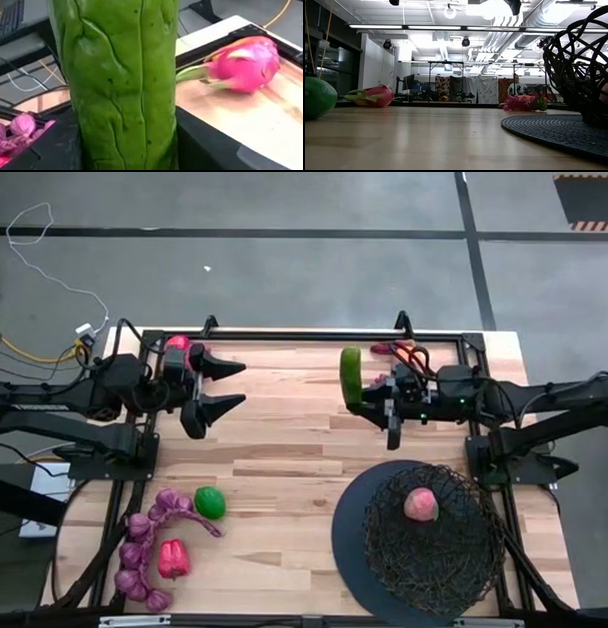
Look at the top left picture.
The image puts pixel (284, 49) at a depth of sixty-nine centimetres.
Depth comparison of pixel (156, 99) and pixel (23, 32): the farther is pixel (23, 32).
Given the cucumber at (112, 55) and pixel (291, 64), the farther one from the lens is pixel (291, 64).
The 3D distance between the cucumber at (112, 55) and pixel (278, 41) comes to sixty-nine centimetres.
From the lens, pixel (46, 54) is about ninety-eight centimetres away.
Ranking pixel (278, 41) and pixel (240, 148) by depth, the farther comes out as pixel (278, 41).
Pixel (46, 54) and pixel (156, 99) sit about ninety-seven centimetres from each other.
